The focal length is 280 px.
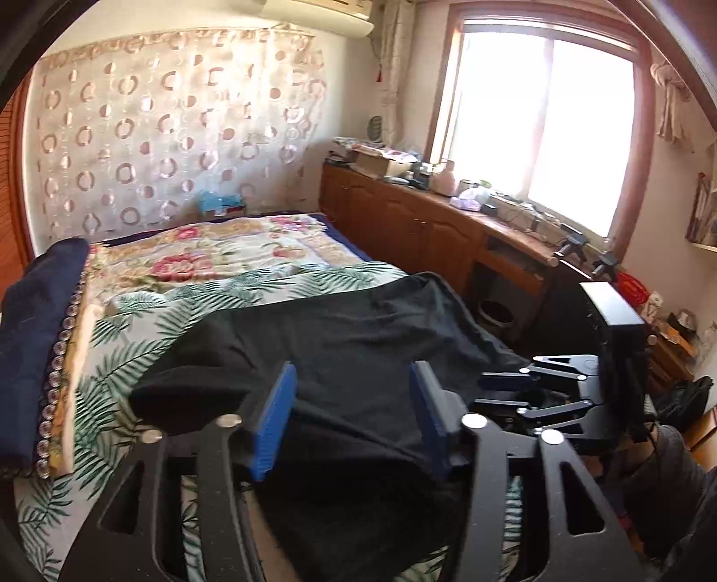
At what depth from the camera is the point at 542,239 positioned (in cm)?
119.1

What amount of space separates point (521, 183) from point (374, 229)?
1.01m

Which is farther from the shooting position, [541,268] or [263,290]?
[541,268]

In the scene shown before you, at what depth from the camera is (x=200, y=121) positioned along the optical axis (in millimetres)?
1327

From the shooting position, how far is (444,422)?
7.6 cm

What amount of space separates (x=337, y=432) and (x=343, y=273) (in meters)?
0.31

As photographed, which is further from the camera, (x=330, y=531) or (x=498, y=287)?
(x=498, y=287)

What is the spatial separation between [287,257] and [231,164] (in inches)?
45.03

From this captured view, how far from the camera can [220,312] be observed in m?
0.33

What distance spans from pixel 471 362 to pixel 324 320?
0.19 m

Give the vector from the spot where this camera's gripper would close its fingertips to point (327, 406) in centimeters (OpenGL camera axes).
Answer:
(-2.3, -6.4, -11.7)

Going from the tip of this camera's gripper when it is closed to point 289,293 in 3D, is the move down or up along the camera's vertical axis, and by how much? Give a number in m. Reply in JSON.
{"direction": "up", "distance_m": 0.047}

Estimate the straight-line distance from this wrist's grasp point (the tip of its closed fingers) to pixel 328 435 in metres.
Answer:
0.10

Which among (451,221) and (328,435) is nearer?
(328,435)

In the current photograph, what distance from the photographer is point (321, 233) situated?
4.363 feet

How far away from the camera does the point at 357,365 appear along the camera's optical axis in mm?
298

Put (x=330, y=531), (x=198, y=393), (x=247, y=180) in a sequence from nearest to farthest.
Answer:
(x=330, y=531) → (x=198, y=393) → (x=247, y=180)

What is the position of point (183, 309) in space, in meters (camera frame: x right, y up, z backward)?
(-0.229, -0.010, -0.329)

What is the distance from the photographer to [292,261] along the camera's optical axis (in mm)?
1036

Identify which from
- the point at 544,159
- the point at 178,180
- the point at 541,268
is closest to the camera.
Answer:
the point at 541,268

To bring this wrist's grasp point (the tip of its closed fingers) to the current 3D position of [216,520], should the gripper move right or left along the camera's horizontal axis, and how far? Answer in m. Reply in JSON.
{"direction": "left", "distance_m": 0.028}

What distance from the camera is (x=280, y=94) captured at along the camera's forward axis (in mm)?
1514

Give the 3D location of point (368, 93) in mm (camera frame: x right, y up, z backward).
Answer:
(138, 1748, -1843)

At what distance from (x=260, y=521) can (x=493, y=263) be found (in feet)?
4.36

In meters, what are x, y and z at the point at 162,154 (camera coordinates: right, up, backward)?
(-1.224, 0.953, -1.296)

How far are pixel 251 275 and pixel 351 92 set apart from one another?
1852 millimetres

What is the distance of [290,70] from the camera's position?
1.43 metres
